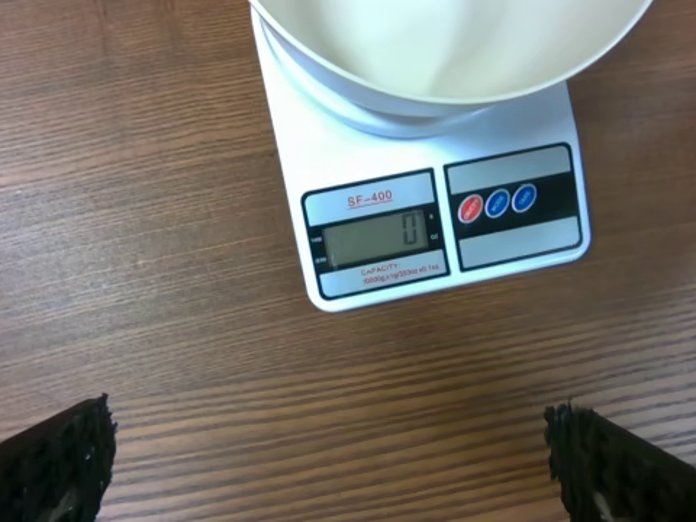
Distance from the fingertips to the bowl located at (442, 58): 18.5 cm.
